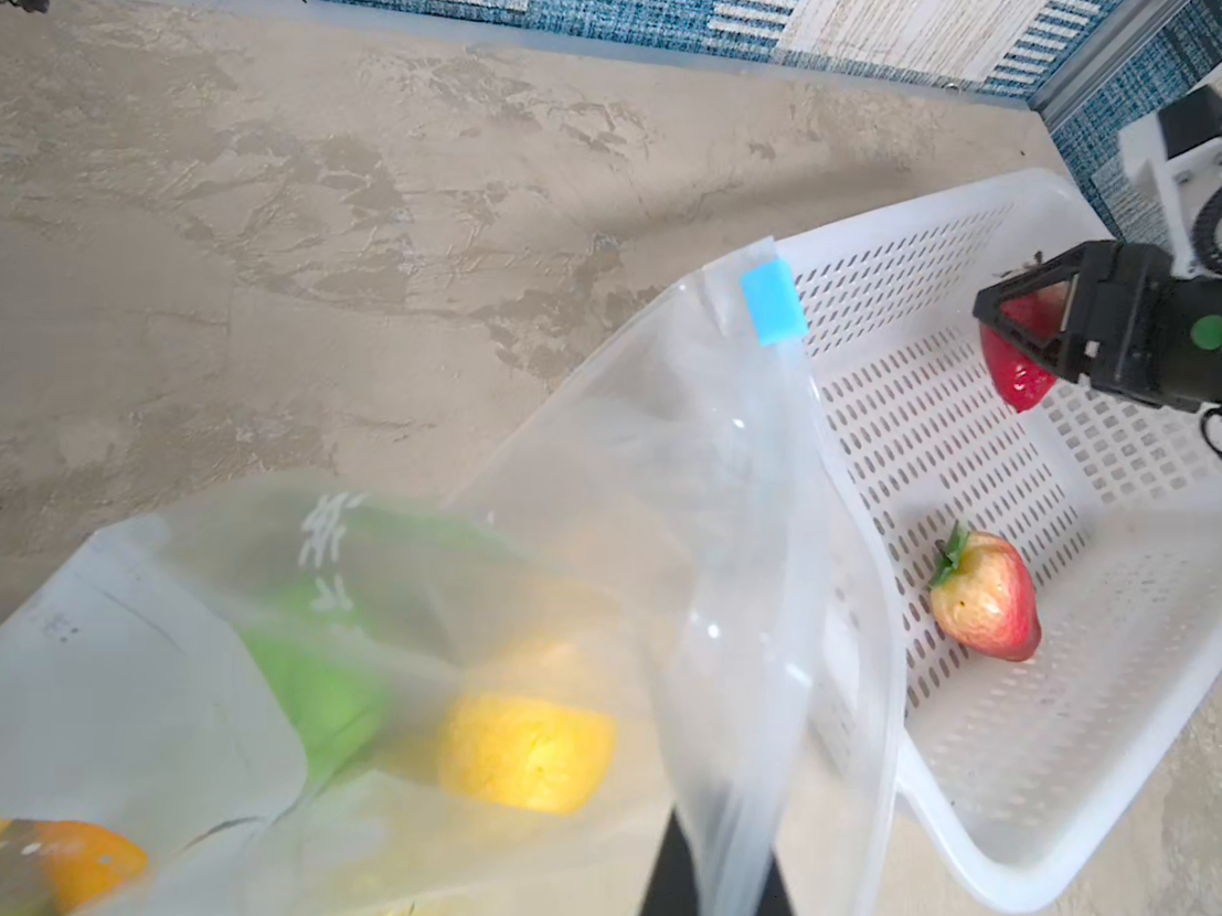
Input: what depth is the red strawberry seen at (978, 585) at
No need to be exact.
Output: 39 cm
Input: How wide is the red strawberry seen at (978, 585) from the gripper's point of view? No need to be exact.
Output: 6 cm
